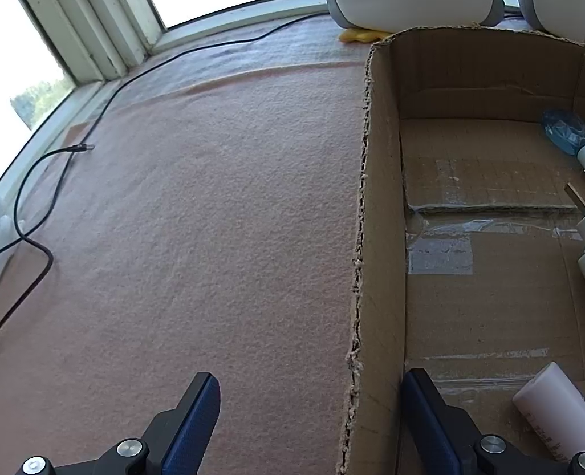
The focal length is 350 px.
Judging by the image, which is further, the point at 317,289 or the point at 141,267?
the point at 141,267

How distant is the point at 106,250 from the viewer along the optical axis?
215 millimetres

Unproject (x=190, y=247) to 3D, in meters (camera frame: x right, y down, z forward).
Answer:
(-0.058, 0.005, 0.193)

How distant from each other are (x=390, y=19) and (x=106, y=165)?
0.30m

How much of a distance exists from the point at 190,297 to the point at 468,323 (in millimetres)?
131

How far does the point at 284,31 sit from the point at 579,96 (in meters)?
0.33

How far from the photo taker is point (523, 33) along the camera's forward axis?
143mm

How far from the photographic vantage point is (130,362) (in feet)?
0.52

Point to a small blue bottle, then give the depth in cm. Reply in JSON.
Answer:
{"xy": [571, 138], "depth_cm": 14.6}

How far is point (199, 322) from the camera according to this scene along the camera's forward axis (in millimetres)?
162

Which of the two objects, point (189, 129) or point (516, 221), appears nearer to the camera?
point (516, 221)

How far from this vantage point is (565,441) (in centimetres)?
7.0

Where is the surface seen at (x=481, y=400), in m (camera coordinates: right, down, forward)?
(0.069, 0.057, 0.105)

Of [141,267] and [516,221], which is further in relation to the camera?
[141,267]

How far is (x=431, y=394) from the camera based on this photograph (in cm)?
8.8

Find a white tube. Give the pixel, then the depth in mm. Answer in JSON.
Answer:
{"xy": [568, 426], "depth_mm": 71}

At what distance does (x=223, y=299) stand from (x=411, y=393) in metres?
0.10

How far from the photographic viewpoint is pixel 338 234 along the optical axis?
0.560ft

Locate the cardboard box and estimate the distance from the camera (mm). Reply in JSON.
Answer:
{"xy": [363, 261], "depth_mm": 85}

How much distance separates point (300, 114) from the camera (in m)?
0.24
